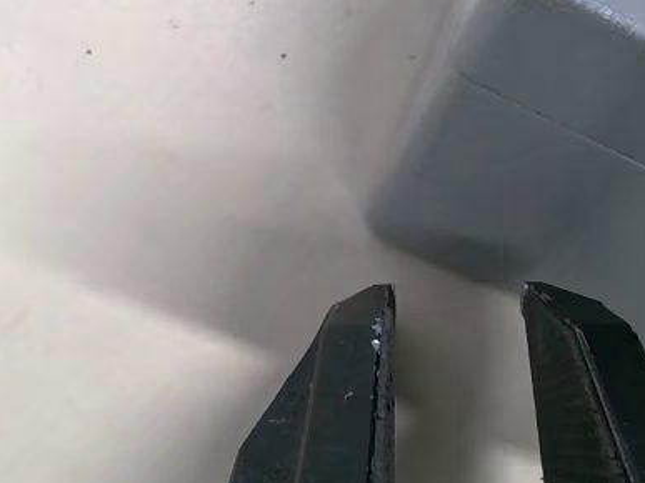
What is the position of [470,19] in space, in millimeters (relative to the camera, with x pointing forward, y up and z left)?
(66, 23, -15)

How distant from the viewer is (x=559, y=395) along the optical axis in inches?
3.03

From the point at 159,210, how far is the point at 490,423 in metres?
0.061

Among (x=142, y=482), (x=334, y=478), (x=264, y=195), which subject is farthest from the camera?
(x=264, y=195)

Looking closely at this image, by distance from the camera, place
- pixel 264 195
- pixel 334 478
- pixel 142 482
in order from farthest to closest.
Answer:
pixel 264 195 > pixel 142 482 > pixel 334 478

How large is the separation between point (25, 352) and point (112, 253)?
18 mm

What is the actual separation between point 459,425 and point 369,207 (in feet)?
0.122

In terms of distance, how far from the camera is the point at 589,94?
0.214ft

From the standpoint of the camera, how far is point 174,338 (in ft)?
0.321

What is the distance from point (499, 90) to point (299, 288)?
0.047 metres

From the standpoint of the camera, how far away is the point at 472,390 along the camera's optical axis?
10.0 centimetres

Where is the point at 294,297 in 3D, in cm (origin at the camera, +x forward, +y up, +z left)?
(10.3, -0.9, 0.4)

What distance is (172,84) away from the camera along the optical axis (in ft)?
0.384

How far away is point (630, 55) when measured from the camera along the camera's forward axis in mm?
60

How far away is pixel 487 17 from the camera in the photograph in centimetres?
6.3

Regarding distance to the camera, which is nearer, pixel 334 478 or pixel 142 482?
pixel 334 478

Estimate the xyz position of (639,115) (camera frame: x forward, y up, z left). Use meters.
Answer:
(0.065, 0.013, -0.033)

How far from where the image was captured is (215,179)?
110 millimetres

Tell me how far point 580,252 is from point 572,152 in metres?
0.020

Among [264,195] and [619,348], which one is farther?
[264,195]

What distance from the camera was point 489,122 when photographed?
0.074 m

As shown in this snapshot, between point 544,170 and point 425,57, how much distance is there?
60 mm

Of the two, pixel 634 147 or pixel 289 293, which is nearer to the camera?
pixel 634 147
